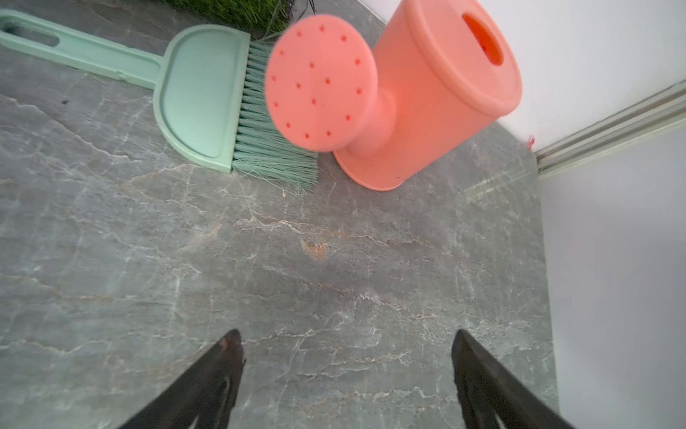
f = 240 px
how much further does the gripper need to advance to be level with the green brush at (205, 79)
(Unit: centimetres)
13.7 centimetres
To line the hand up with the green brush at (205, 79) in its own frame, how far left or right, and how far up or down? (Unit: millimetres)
106 millimetres to the left; 88 millimetres up
